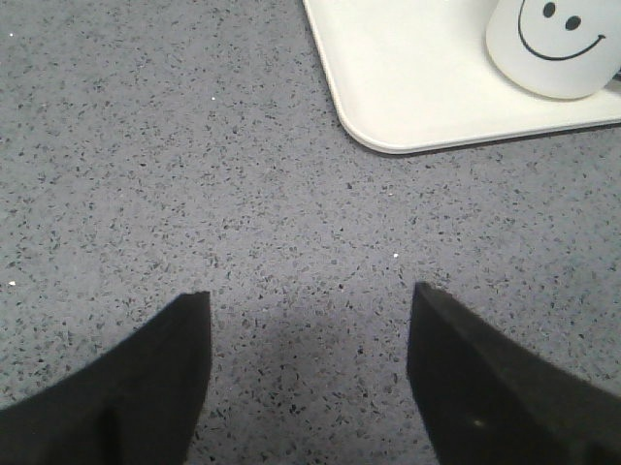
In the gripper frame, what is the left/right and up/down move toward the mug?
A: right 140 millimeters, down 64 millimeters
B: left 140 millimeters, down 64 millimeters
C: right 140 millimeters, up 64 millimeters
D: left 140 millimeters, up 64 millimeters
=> C
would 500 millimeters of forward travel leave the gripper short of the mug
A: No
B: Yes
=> A
